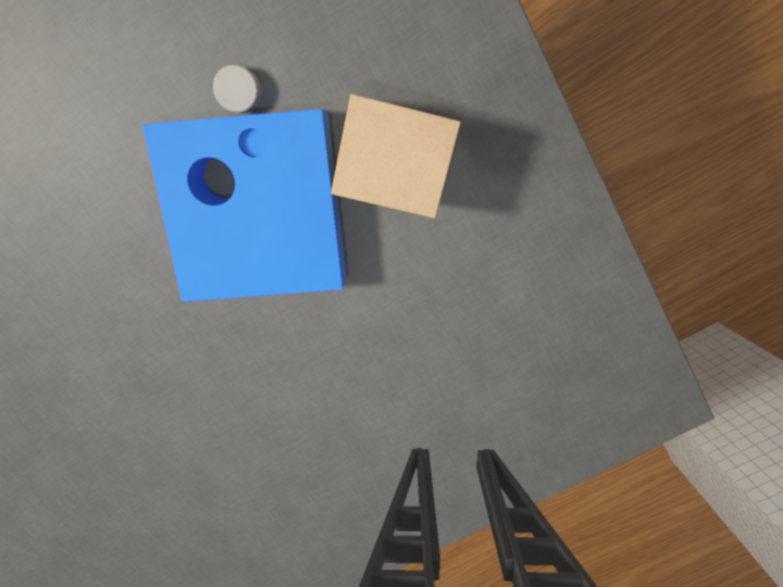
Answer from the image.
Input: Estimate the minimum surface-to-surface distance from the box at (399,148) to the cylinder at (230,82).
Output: 92mm
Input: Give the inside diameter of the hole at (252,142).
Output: 26mm
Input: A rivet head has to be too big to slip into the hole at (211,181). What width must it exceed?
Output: 46mm
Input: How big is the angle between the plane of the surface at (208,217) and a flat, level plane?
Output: 0°
